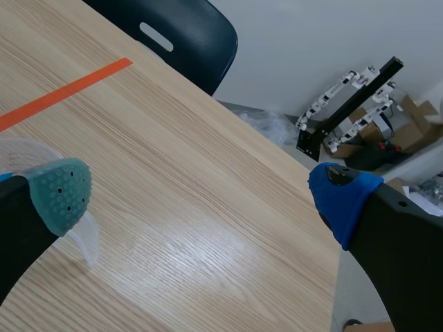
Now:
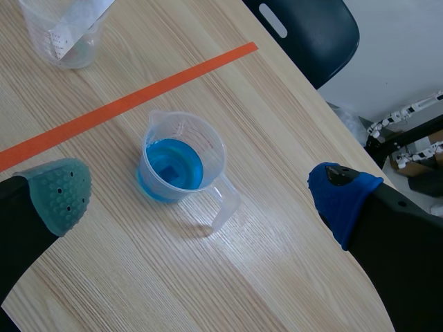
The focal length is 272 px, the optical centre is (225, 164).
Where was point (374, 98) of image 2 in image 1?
[292, 94]
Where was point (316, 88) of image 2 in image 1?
[211, 94]
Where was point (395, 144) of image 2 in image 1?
[323, 131]
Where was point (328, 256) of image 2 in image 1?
[242, 255]
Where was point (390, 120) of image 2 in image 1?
[311, 111]
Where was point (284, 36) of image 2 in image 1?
[171, 49]
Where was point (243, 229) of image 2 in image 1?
[132, 252]
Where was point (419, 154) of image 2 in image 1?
[345, 135]
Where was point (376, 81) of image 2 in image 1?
[288, 78]
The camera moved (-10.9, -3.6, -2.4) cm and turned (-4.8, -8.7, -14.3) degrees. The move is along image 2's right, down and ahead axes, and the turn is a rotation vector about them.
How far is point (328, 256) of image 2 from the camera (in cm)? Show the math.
Same point in image 1: (242, 255)
Lens distortion: small
With the camera's turn undone = (242, 255) rotated by (4.8, 8.7, 14.3) degrees = (263, 238)
Disparity in x = 263 - 328 = -65 px
Pixels from centre = 263 - 225 = 38 px
Depth = (focal length * move right - pixels from centre * move ahead) / disparity = (272 * (-10.9) - 38 * (-2.4)) / (-65) = (-2964.8 - (-91.2)) / (-65) = -2873.6 / (-65) = 44.2 cm
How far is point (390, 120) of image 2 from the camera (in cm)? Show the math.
Same point in image 1: (311, 111)
Lens distortion: small
With the camera's turn undone = (311, 111) rotated by (4.8, 8.7, 14.3) degrees = (375, 113)
Disparity in x = 375 - 390 = -15 px
Pixels from centre = 375 - 225 = 150 px
Depth = (focal length * move right - pixels from centre * move ahead) / disparity = (272 * (-10.9) - 150 * (-2.4)) / (-15) = (-2964.8 - (-360)) / (-15) = -2604.8 / (-15) = 173.7 cm
